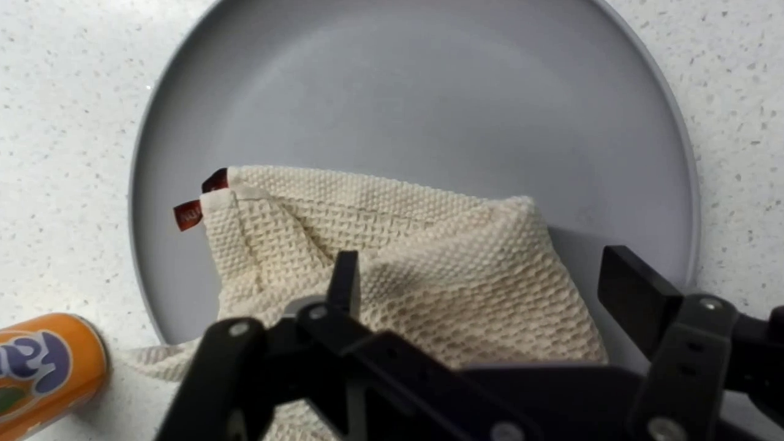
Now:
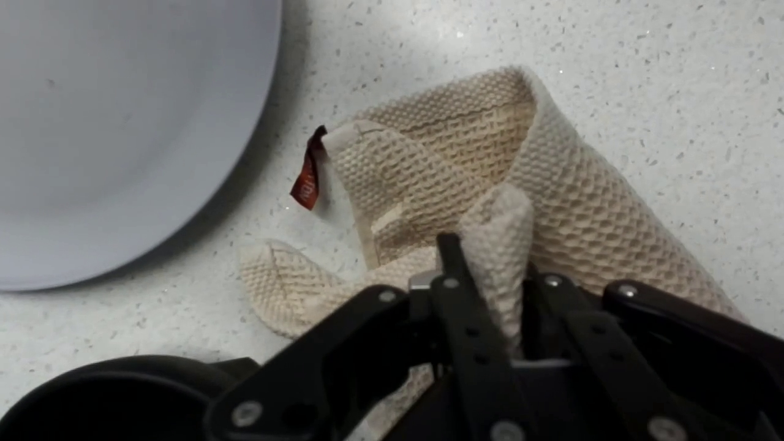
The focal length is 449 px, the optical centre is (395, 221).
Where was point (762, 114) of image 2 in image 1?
out of view
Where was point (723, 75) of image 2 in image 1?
out of view
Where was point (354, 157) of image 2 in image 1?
moved
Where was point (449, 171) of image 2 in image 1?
moved
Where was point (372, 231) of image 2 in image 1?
moved
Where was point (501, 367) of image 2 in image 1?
on the gripper
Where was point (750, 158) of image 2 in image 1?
out of view
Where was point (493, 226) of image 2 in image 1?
moved
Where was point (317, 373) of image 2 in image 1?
on the gripper
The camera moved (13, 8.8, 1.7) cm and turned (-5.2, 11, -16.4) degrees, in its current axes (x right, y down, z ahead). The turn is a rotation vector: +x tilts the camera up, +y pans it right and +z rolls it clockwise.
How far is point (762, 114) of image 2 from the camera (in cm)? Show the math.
In image 1: out of view, so can't triangulate
Depth by eye ≈ 20.8 cm
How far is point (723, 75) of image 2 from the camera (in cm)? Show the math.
In image 1: out of view, so can't triangulate
Depth by eye ≈ 20.6 cm
